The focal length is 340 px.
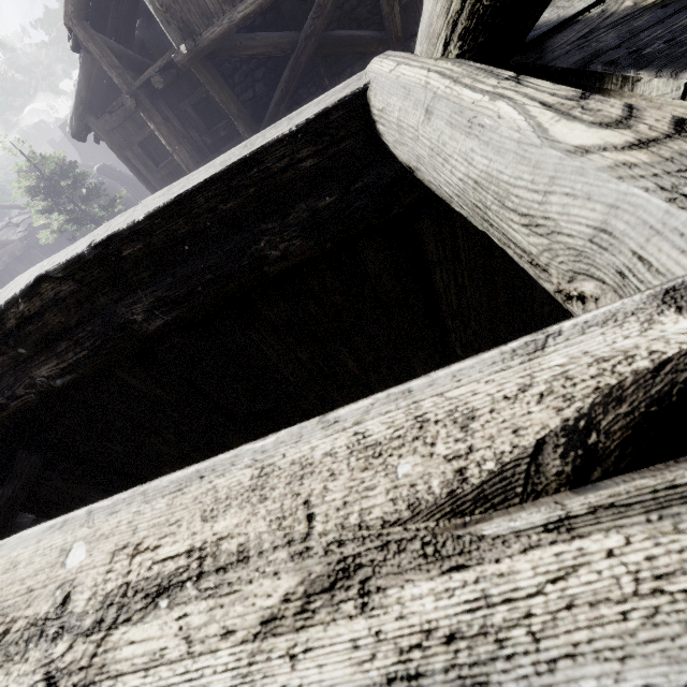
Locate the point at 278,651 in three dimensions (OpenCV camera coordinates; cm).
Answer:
(-8, 37, 41)

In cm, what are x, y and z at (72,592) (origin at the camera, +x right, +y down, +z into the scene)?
(-48, 44, 60)

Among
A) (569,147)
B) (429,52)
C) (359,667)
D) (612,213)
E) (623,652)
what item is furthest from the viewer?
(429,52)

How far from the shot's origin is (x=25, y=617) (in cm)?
61

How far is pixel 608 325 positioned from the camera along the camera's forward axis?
0.49 metres

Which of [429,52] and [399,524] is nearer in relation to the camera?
[399,524]

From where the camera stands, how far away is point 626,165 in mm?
608

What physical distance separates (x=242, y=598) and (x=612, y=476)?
1.72ft

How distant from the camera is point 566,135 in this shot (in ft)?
2.39

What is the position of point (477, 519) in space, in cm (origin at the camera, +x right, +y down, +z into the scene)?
(16, 22, 42)

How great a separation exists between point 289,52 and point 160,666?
11.1 metres

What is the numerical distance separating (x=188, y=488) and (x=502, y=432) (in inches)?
22.2

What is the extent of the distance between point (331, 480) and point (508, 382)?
0.31 m

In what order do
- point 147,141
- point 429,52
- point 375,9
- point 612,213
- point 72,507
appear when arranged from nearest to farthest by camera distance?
point 612,213 → point 429,52 → point 72,507 → point 375,9 → point 147,141

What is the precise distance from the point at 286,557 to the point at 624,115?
100 centimetres

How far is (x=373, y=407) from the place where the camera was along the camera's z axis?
0.58m

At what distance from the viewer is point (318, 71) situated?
9.62m

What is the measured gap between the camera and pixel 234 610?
0.47m

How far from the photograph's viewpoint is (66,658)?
53 cm

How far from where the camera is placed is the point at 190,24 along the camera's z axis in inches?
281

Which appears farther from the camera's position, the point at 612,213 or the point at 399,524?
the point at 612,213

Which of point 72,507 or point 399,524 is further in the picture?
point 72,507

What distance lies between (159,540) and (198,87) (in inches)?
581
